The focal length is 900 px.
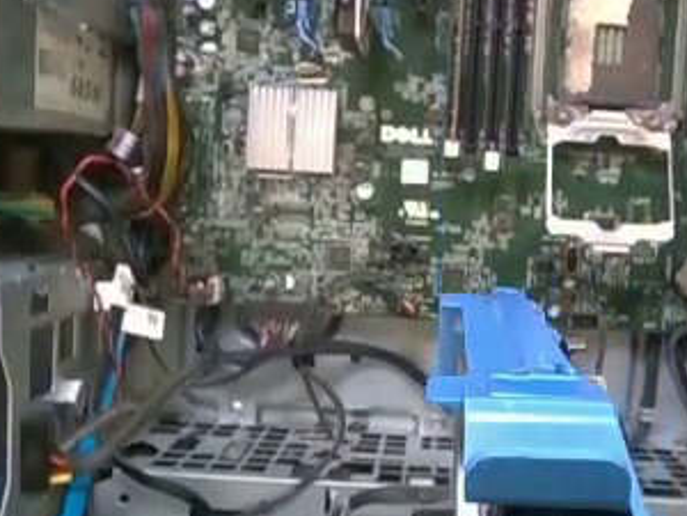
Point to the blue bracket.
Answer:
[520,393]

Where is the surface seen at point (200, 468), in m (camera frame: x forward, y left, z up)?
(0.409, 0.063, -0.094)

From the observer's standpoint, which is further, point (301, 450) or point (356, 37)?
point (301, 450)

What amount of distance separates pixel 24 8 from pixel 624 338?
322 millimetres

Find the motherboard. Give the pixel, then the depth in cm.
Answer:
(488, 53), 44.5 cm

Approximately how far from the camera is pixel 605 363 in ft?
1.53

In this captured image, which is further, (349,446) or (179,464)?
(349,446)

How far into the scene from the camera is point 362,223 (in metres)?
0.46

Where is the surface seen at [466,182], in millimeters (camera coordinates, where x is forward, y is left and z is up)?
(454, -63, 38)

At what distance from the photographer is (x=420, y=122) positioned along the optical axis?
0.45 m

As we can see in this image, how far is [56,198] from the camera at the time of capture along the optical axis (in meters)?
0.43

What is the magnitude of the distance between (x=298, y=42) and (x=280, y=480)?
0.702ft

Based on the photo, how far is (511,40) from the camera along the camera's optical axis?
1.457ft

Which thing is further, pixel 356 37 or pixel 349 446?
pixel 349 446

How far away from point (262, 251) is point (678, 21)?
9.50 inches

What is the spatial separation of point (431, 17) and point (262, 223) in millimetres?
135

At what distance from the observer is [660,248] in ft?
1.46

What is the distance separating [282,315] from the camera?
46.9cm

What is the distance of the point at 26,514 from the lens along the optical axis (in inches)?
14.16
